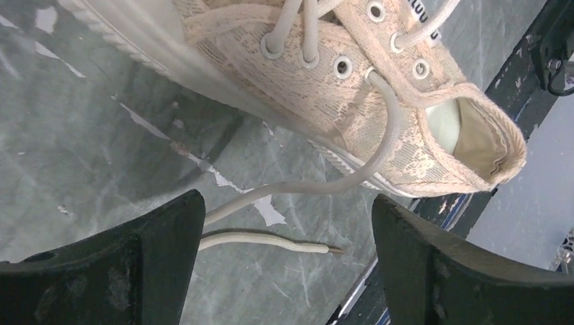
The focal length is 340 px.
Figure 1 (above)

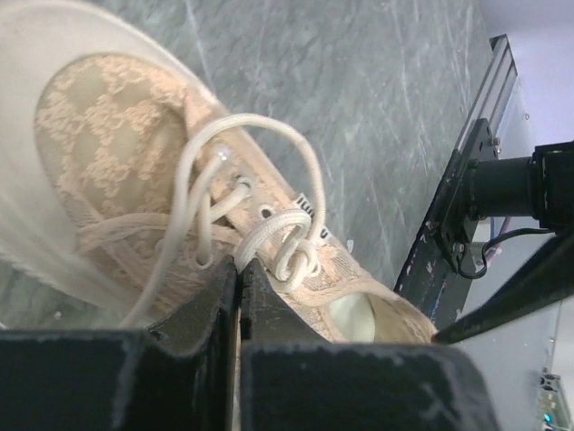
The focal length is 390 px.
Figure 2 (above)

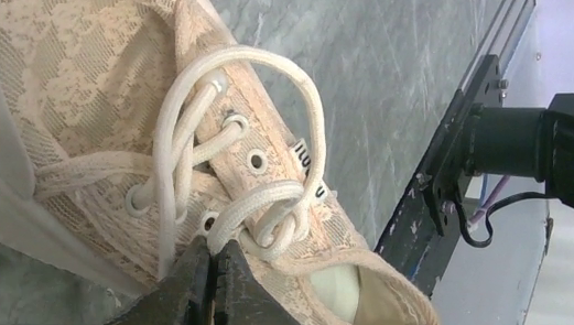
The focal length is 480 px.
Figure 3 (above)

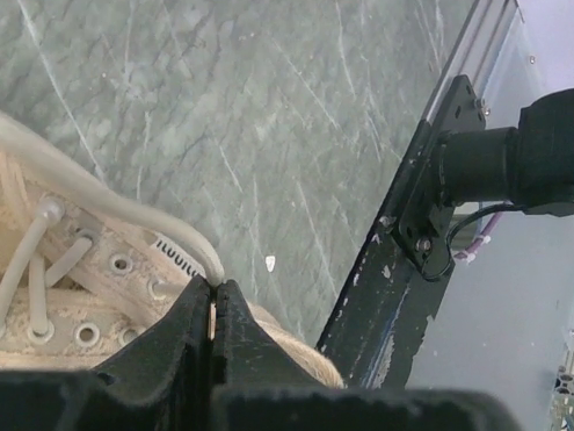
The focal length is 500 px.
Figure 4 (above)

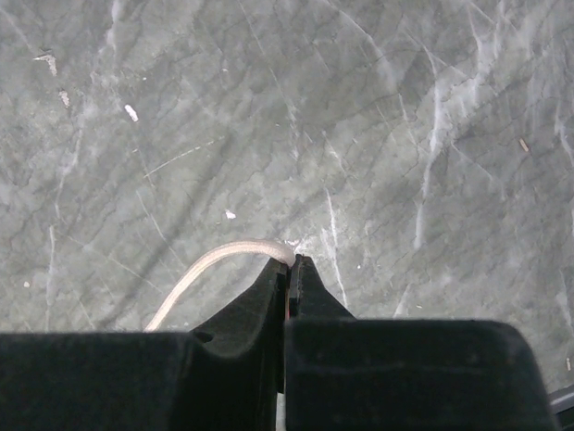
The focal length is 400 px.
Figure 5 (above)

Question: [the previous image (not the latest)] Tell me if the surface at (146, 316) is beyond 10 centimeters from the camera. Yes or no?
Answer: Yes

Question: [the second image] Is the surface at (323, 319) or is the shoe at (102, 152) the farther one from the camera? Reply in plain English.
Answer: My answer is the surface at (323, 319).

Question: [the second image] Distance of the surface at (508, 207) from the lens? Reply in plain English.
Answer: I'd estimate 41.6 centimeters.

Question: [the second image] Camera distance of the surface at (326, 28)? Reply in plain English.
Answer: That's 28.4 centimeters.

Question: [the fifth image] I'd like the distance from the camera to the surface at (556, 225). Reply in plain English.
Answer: Maybe 19.4 centimeters.

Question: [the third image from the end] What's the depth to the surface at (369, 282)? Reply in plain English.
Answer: Around 19.9 centimeters.

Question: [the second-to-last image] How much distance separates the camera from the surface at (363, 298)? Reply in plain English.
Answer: The surface at (363, 298) sits about 39.1 centimeters away.

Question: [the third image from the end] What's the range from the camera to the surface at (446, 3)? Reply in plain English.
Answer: 42.2 centimeters, roughly.

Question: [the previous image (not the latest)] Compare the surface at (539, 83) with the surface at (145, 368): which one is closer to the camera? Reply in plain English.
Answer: Closer: the surface at (145, 368)

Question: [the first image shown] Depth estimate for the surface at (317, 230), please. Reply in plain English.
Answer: The surface at (317, 230) sits about 23.2 centimeters away.

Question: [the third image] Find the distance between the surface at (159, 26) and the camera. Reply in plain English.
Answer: That's 13.8 centimeters.

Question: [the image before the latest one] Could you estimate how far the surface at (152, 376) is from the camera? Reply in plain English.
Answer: That's 7.7 centimeters.

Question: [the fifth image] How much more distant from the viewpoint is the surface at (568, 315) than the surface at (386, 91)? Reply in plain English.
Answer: Something like 3.7 centimeters.

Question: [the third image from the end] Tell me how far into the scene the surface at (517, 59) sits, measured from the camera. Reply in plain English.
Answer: Maybe 60.6 centimeters.

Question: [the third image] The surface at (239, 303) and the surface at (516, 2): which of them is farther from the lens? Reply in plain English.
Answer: The surface at (516, 2) is more distant.

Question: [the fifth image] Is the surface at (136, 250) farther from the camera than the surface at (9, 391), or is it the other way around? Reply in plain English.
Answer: The surface at (136, 250) lies farther out.

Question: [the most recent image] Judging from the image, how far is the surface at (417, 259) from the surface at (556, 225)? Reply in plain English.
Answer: 7.1 centimeters or so.

